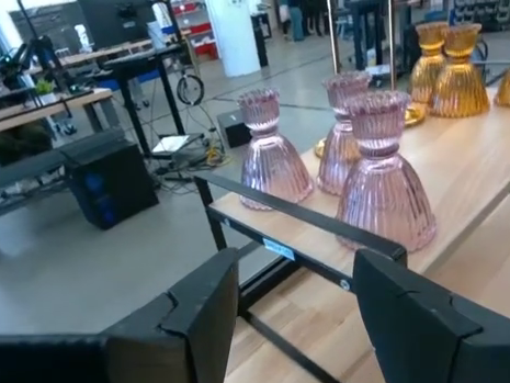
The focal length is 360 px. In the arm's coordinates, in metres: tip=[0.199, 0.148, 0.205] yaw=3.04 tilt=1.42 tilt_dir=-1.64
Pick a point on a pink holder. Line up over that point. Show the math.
Pink holder: at (275, 173)
Going straight down, the gripper lands: below the image
Gap right in the image: about -0.013 m
Gap up in the image: about 0.189 m
Image right, in the arm's axes = (cos(yaw), sin(yaw)) = (cos(3.04), sin(3.04)) = (-0.995, 0.101)
Image up, in the arm's axes = (-sin(yaw), cos(yaw)) = (-0.101, -0.995)
Move = gap right * image right + gap up * image up = -0.013 * (-0.995, 0.101) + 0.189 * (-0.101, -0.995) = (-0.006, -0.189) m
New position = tip + move = (0.199, 0.148) + (-0.006, -0.189) = (0.193, -0.041) m
Distance to move = sqrt((-0.006)^2 + (-0.189)^2) = 0.189 m
Lined up to begin with (within 0.02 m)? 0.189 >= 0.02, so no
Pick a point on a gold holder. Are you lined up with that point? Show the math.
Gold holder: at (461, 99)
Going straight down, the gripper lands: below the image
Gap right in the image: about 0.197 m
Gap up in the image: about 0.309 m
Image right, in the arm's axes = (cos(yaw), sin(yaw)) = (cos(3.04), sin(3.04)) = (-0.995, 0.101)
Image up, in the arm's axes = (-sin(yaw), cos(yaw)) = (-0.101, -0.995)
Move = gap right * image right + gap up * image up = 0.197 * (-0.995, 0.101) + 0.309 * (-0.101, -0.995) = (-0.227, -0.288) m
New position = tip + move = (0.199, 0.148) + (-0.227, -0.288) = (-0.028, -0.140) m
Distance to move = sqrt((-0.227)^2 + (-0.288)^2) = 0.367 m
Lined up (within 0.02 m)? 0.367 >= 0.02, so no
